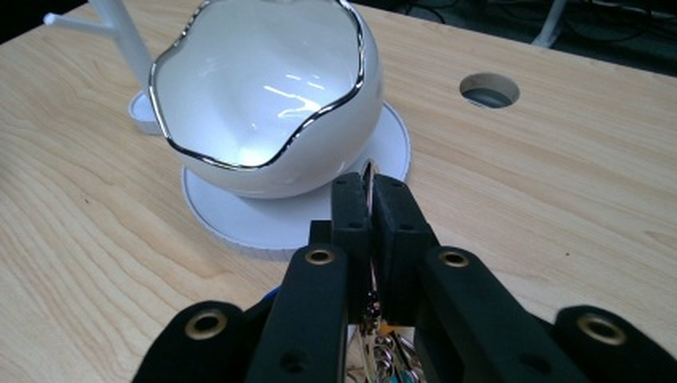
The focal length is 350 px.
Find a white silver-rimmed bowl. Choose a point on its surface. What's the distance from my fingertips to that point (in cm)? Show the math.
Where the fingertips would meet: pixel (365, 218), depth: about 11.2 cm
White silver-rimmed bowl: pixel (267, 75), depth: about 24.9 cm
Forward = object depth - fingertip depth = 24.9 - 11.2 = 13.7 cm
Right of the fingertips: about -5.9 cm
Down from the fingertips: about -9.2 cm
Total distance = sqrt(forward^2 + right^2 + down^2) = sqrt(13.7^2 + (-5.9)^2 + (-9.2)^2) = 17.5 cm
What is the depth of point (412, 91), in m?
0.307
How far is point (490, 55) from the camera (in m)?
0.330
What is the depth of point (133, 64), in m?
0.272
